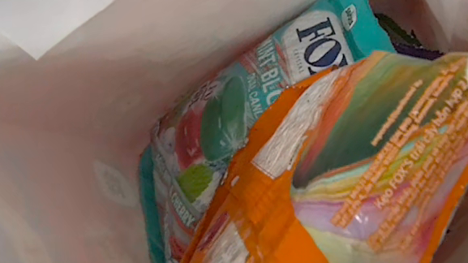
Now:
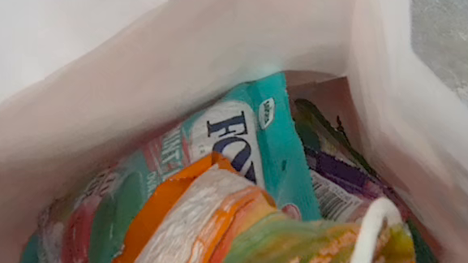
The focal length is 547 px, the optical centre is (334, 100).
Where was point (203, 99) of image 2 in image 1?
[290, 12]
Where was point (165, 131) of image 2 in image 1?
[258, 43]
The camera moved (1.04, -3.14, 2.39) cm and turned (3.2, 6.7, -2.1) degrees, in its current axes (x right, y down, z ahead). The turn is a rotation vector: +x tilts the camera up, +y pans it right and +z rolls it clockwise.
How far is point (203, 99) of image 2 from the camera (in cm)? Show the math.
Match in image 1: (290, 12)
Lens distortion: small, but non-square pixels can throw off triangulation
Estimated depth ≈ 25.8 cm
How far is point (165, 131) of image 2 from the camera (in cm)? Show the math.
Match in image 1: (258, 43)
Lens distortion: small, but non-square pixels can throw off triangulation
Estimated depth ≈ 26.4 cm
